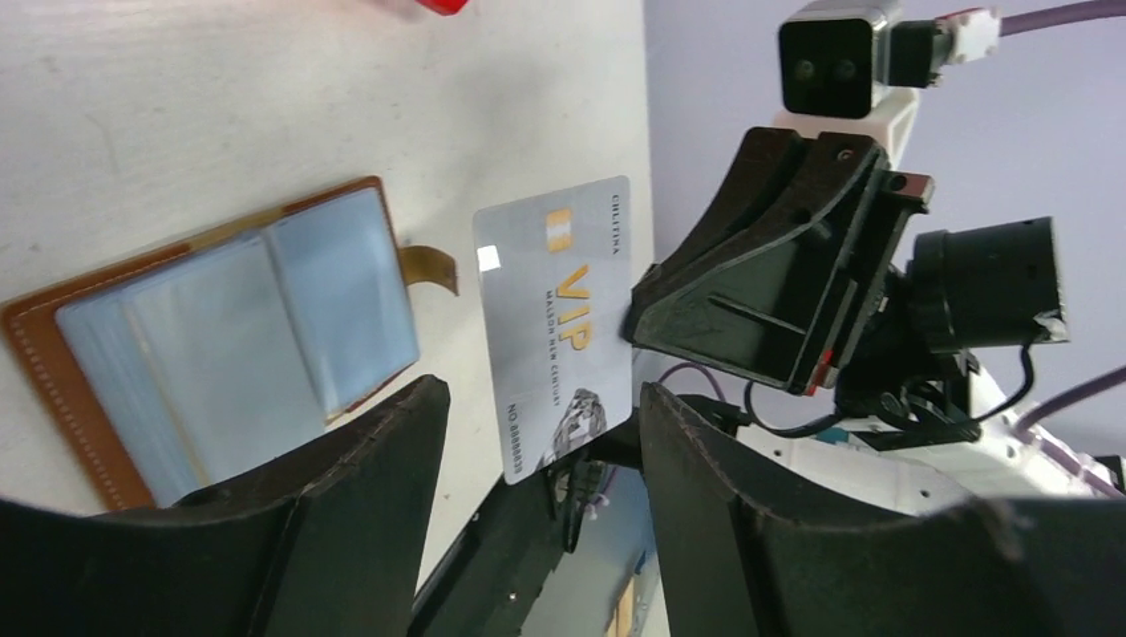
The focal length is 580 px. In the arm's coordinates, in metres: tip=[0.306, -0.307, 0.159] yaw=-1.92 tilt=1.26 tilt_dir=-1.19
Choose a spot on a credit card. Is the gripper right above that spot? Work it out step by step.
Credit card: at (558, 325)
Where the gripper would land: (490, 383)
Offset right in the picture ≈ 0.019 m
Offset up in the picture ≈ 0.013 m
Picture right, in the arm's axes = (cos(yaw), sin(yaw)) = (cos(-1.92), sin(-1.92)) = (-0.342, -0.940)
Picture up, in the arm's axes = (-sin(yaw), cos(yaw)) = (0.940, -0.342)
Move = offset right × picture right + offset up × picture up = 0.019 × (-0.342, -0.940) + 0.013 × (0.940, -0.342) = (0.006, -0.022) m
Target = tip + move = (0.306, -0.307) + (0.006, -0.022) = (0.312, -0.329) m
Length of the move = √(0.006² + (-0.022)²) = 0.023 m
Lined up (within 0.02 m)? 0.023 ≥ 0.02, so no
